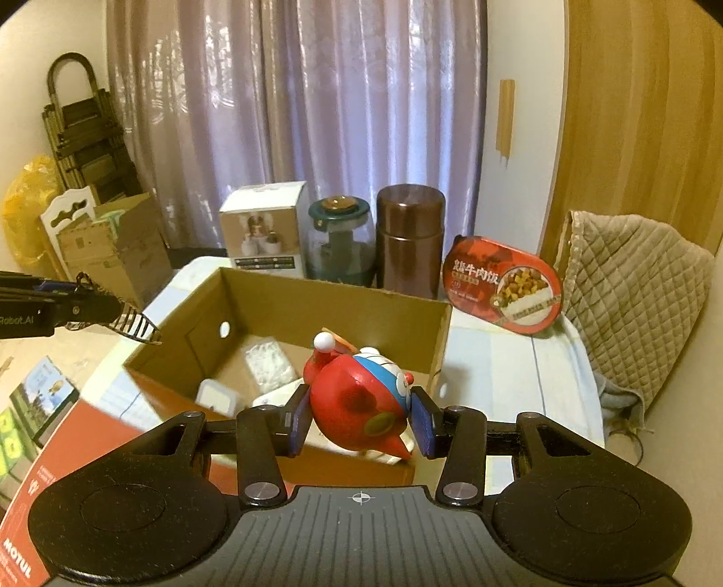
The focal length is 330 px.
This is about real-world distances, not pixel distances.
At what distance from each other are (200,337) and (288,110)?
1.142 m

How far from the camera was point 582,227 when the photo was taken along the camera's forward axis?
466 millimetres

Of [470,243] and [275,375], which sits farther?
[470,243]

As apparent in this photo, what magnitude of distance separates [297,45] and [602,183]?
1.200m

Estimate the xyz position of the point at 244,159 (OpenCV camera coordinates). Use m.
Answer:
(-0.538, -0.705, 1.381)

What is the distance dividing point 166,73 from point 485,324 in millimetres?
1724

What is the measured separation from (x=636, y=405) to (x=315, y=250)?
78.2cm

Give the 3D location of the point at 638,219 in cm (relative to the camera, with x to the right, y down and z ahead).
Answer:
(50.0, -16.8, 43.9)

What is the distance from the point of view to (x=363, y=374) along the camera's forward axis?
11.9cm

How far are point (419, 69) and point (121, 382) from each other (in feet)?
4.284

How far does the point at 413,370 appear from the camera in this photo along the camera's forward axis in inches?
18.19

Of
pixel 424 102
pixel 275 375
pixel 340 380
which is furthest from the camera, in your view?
pixel 424 102

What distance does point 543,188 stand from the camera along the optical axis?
0.535 meters

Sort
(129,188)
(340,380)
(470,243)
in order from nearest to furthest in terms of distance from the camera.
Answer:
(340,380), (470,243), (129,188)

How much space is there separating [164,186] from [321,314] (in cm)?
161.4

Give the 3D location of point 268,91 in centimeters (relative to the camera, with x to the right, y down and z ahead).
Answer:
(-37.7, -89.5, 112.4)

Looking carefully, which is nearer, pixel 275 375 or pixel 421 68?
pixel 275 375

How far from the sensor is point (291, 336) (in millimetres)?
501

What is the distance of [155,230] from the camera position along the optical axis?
1.128 m

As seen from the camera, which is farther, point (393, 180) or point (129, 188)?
point (129, 188)

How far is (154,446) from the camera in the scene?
0.068 metres

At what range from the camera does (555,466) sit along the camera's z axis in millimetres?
59

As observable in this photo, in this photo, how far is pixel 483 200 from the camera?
1129 millimetres
